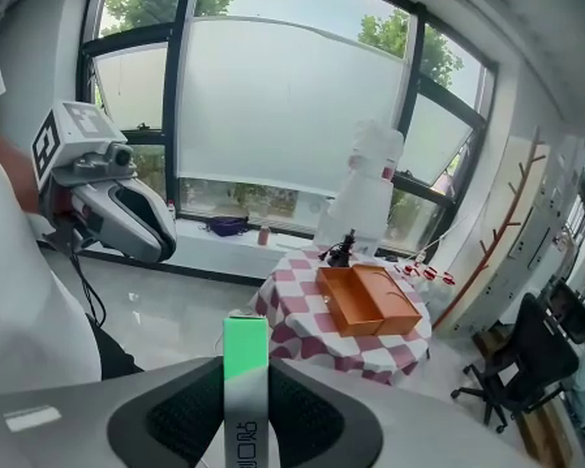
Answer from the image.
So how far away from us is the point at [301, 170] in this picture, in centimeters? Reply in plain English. The point at [301, 170] has a depth from the camera of 158 cm.
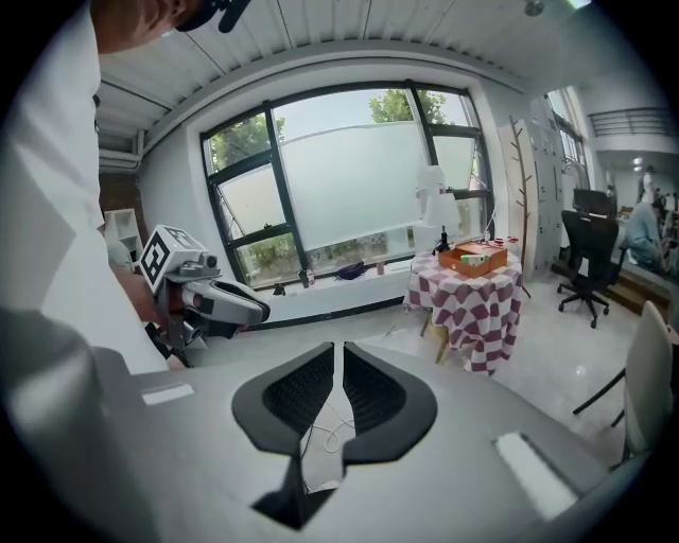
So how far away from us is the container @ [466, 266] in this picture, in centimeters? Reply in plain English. The container @ [466, 266] has a depth from the camera of 59 cm.
